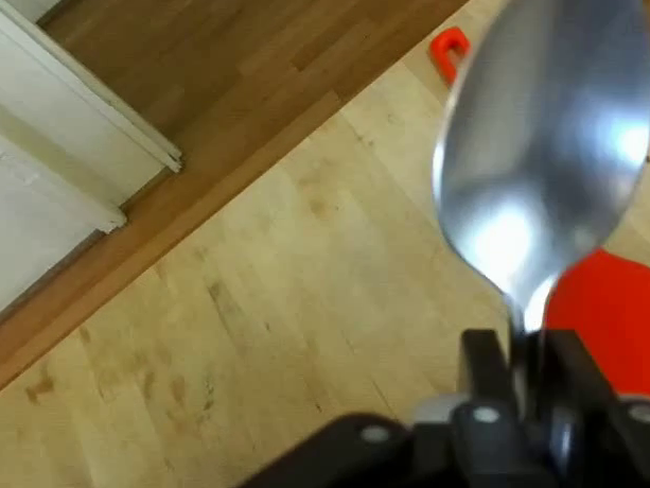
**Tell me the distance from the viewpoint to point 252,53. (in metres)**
2.009 metres

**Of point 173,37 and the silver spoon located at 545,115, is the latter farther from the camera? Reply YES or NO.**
NO

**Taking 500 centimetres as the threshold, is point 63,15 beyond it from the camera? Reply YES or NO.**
NO

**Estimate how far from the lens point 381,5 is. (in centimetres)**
186.4 centimetres

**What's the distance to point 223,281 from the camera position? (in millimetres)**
455 millimetres

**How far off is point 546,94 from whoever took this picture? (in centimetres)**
14.3 centimetres

